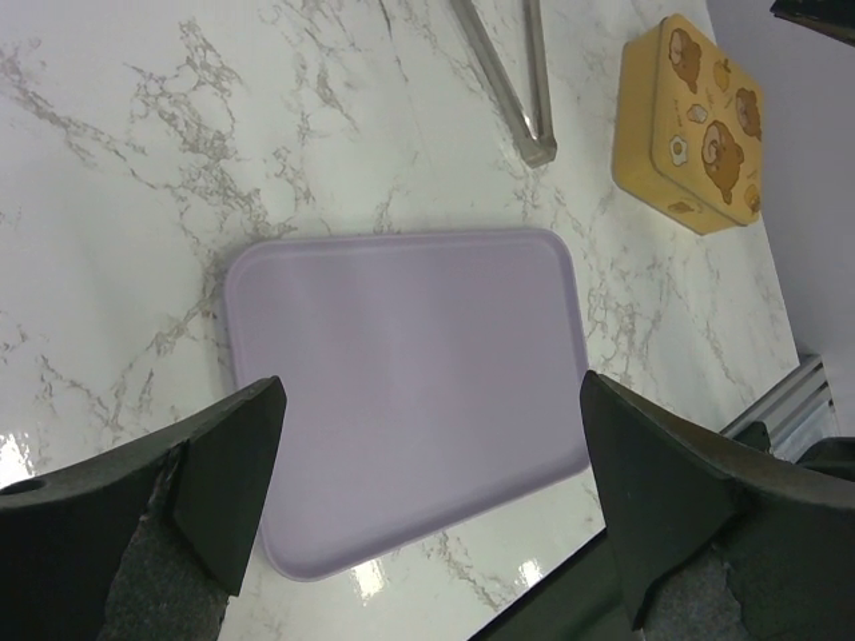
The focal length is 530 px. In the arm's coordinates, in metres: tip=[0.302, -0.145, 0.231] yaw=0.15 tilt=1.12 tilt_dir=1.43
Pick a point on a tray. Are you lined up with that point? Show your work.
Tray: at (428, 496)
Going straight down, the gripper lands at: (259, 399)
Error right in the image ≈ 0.128 m
Error up in the image ≈ -0.070 m
Image right, in the arm's axes = (cos(yaw), sin(yaw)) = (cos(0.15), sin(0.15)) = (0.989, 0.149)
Image up, in the arm's axes = (-sin(yaw), cos(yaw)) = (-0.149, 0.989)
Move = error right × image right + error up × image up = 0.128 × (0.989, 0.149) + (-0.070) × (-0.149, 0.989) = (0.137, -0.050) m
New position = tip + move = (0.302, -0.145) + (0.137, -0.050) = (0.439, -0.195) m
Length of the move = √(0.137² + (-0.050)²) = 0.146 m
Lined up (within 0.02 m)? 0.146 ≥ 0.02, so no
